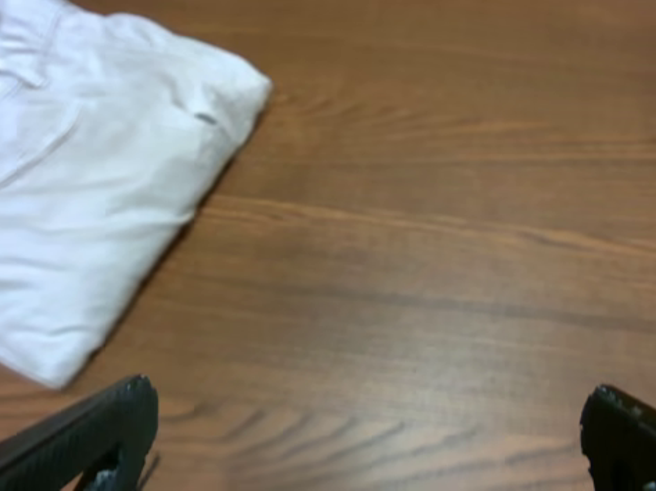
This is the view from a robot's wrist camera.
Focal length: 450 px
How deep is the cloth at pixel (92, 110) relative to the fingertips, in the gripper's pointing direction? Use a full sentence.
Counting only the direction the gripper points, the cloth is ahead of the jaw tips by 28.2 centimetres.

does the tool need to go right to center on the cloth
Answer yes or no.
No.

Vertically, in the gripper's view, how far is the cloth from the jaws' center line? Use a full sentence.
In the gripper frame, the vertical correction needed to align with the cloth is 1.2 centimetres up.

